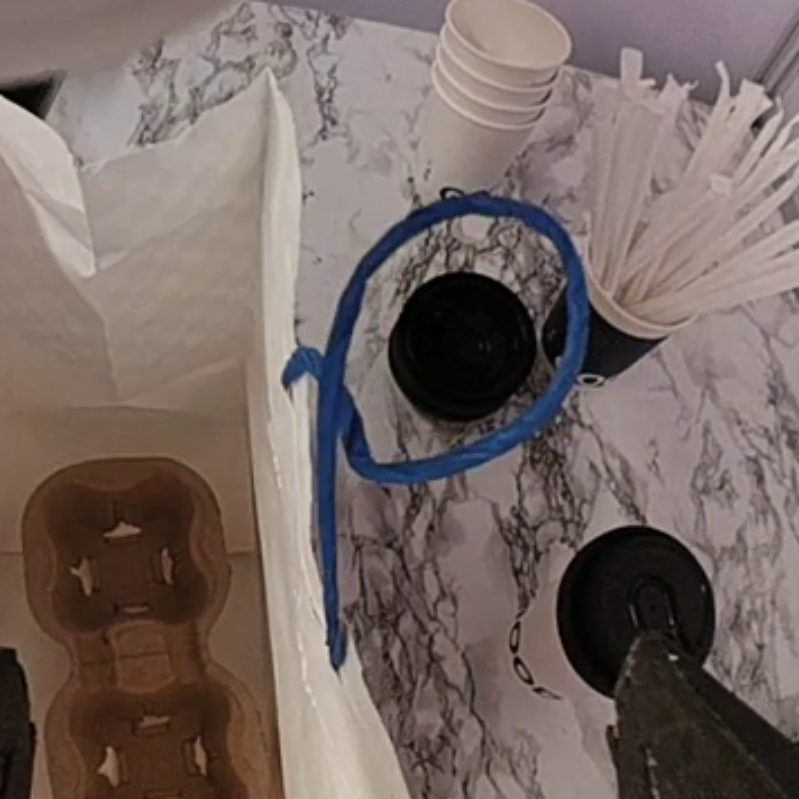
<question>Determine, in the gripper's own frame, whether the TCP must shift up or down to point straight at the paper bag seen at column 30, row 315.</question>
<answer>down</answer>
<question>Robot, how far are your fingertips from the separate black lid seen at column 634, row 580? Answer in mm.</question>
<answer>291</answer>
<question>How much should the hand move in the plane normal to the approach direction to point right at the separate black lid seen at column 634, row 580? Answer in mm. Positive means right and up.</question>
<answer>(150, -174)</answer>
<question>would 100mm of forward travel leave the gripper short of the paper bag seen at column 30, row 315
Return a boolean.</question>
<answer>true</answer>
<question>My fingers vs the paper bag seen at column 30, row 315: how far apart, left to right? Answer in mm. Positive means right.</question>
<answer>-129</answer>
